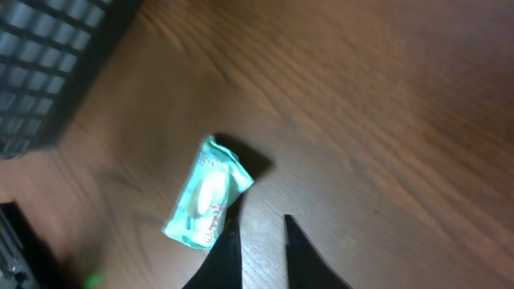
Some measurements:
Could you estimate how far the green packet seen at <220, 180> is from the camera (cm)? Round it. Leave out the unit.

27

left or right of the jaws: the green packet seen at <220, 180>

left

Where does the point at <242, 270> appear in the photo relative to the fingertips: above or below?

below

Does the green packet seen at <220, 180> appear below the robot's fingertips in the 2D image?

no

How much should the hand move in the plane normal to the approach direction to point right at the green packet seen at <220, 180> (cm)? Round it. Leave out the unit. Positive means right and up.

(-4, -7)

